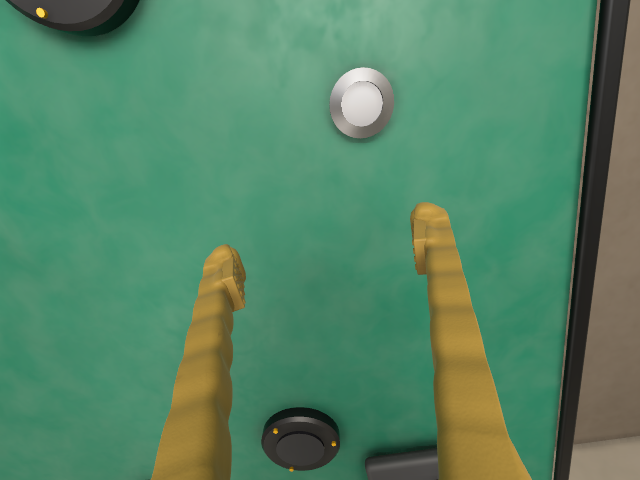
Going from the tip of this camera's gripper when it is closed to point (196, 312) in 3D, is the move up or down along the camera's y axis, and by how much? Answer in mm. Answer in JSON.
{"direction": "down", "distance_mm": 26}

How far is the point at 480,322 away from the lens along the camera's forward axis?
0.356 m

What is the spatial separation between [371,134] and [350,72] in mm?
53

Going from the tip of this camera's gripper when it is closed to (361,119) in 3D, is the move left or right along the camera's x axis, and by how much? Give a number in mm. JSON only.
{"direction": "right", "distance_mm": 34}

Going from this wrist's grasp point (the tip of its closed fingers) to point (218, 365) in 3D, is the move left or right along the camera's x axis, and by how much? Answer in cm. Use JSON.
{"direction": "left", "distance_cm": 3.3}

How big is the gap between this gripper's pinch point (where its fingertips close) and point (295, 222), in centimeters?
14.2

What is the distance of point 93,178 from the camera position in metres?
0.296

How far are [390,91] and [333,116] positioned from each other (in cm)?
5.2

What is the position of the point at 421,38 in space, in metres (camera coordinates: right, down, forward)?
(0.084, -0.167, 0.249)

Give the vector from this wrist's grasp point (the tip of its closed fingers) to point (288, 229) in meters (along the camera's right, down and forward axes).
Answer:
(-0.035, -0.013, 0.141)

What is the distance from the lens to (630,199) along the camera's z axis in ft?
3.439

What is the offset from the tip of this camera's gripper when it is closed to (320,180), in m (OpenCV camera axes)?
(-0.002, -0.060, 0.121)

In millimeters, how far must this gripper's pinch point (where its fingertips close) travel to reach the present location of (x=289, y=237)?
148

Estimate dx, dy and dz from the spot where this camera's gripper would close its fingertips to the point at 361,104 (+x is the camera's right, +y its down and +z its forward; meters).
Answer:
(0.033, -0.119, 0.088)

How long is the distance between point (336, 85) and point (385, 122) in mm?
53

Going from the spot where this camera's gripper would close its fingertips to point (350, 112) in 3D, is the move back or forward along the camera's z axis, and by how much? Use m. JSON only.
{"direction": "forward", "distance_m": 0.090}

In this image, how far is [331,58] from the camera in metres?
0.255

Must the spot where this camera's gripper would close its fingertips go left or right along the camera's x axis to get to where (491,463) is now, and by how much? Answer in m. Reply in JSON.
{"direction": "right", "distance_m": 0.026}

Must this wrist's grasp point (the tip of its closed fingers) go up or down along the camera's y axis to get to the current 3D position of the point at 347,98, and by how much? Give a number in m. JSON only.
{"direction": "up", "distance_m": 0.124}

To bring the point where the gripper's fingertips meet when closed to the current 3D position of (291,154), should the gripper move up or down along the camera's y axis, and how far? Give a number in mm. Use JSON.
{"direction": "up", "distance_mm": 83}
